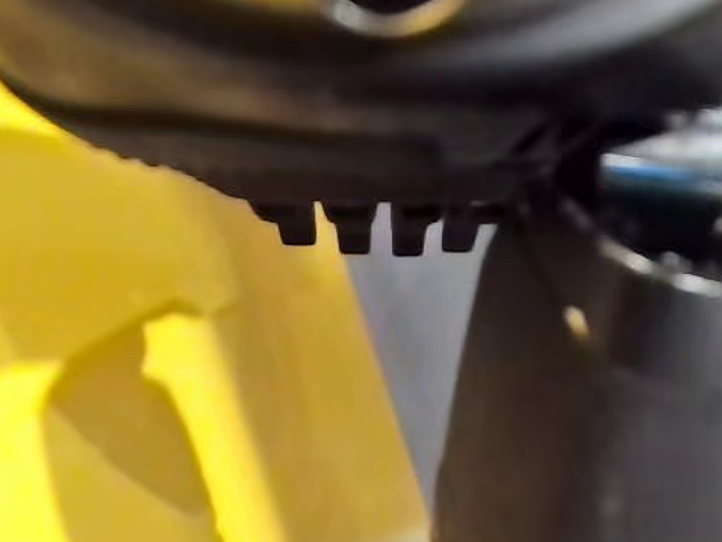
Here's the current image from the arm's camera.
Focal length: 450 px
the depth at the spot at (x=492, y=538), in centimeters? 6.8 cm from the camera.
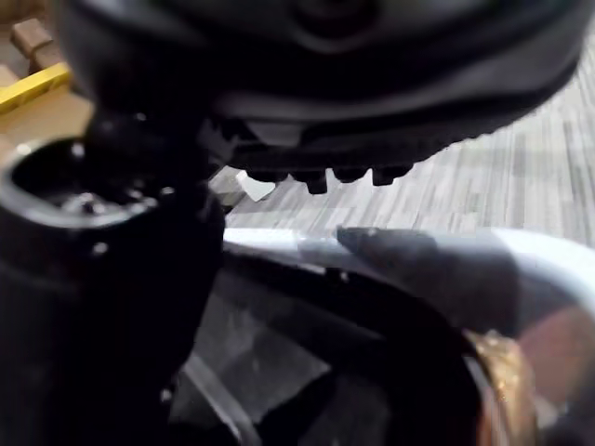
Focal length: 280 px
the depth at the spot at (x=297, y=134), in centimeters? 6.5 cm from the camera.
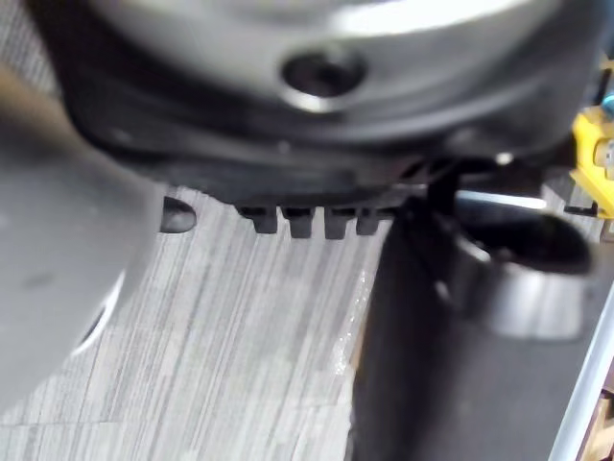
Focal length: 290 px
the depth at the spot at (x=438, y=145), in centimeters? 4.4 cm from the camera.
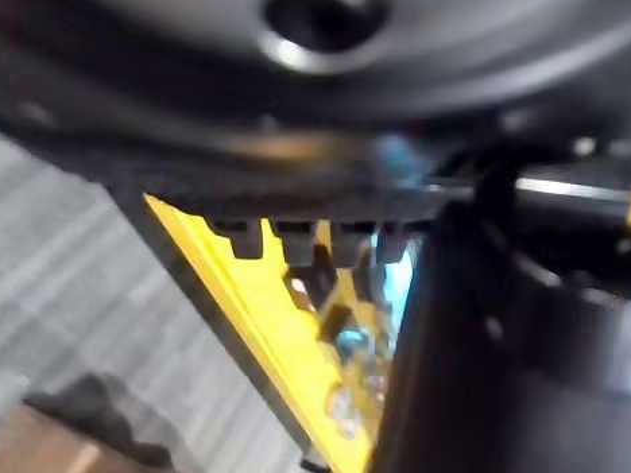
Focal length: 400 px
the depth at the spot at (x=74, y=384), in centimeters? 75.1 cm from the camera.
